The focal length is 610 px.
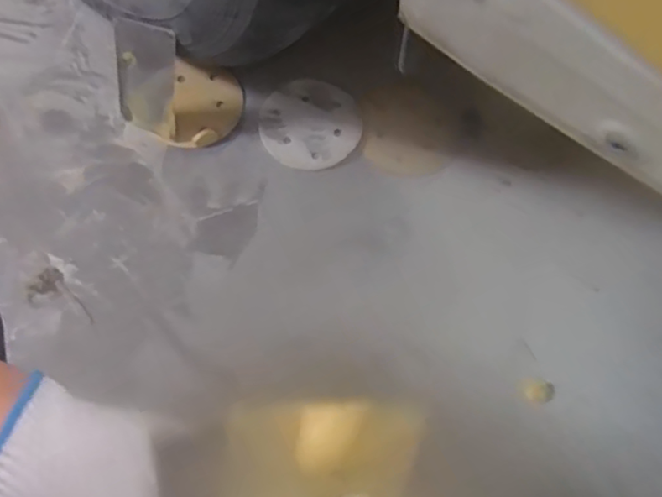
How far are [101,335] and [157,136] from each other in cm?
23.4

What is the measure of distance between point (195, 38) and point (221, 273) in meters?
0.24

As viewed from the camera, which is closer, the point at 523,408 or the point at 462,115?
the point at 523,408

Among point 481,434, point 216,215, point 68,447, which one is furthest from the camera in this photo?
point 216,215

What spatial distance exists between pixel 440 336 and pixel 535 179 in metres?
0.22

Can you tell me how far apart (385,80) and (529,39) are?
0.41 m

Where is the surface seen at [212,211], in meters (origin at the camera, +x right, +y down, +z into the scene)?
(-0.131, -0.041, 0.673)

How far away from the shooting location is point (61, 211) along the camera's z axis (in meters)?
0.66

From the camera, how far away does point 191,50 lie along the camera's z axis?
1.965 feet

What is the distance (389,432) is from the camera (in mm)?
232

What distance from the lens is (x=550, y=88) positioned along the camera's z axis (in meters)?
0.35

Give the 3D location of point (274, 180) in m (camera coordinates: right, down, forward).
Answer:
(-0.063, -0.077, 0.687)

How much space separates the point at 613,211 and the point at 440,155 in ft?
0.65

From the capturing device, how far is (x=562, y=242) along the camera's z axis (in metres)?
0.68

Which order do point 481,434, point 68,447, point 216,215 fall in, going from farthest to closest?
point 216,215
point 481,434
point 68,447

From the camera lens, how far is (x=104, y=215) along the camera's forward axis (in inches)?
26.11

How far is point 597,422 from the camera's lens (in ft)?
2.02

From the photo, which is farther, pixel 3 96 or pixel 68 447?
pixel 3 96

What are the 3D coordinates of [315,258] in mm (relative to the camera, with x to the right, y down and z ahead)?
(-16, 10, 655)

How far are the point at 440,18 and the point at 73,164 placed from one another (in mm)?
483

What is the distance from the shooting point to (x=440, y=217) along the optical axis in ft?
2.25

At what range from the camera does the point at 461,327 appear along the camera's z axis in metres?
0.64

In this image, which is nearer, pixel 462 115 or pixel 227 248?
pixel 227 248
